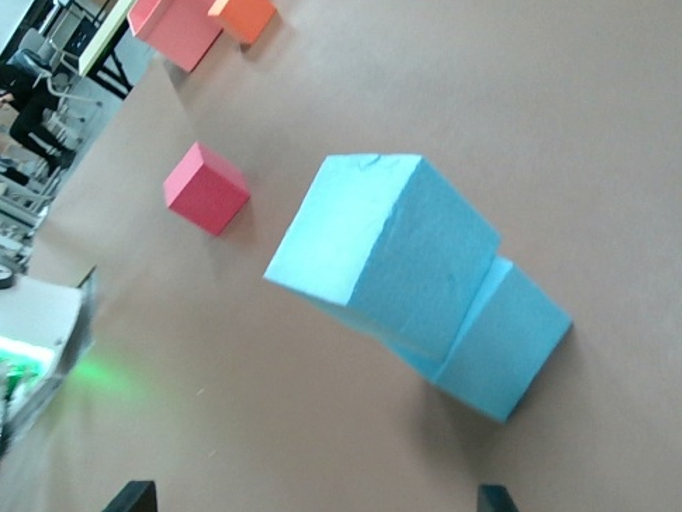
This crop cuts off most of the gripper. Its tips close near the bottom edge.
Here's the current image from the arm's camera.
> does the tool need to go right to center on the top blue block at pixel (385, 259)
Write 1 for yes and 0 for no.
1
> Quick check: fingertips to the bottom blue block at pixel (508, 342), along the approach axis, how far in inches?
3.1 inches
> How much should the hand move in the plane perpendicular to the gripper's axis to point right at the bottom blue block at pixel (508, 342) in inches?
Right: 3.1 inches, up: 1.2 inches
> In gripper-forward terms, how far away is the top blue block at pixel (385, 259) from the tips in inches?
1.5 inches
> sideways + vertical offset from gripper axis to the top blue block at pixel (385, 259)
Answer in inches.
Right: 0.8 inches, up: 2.7 inches
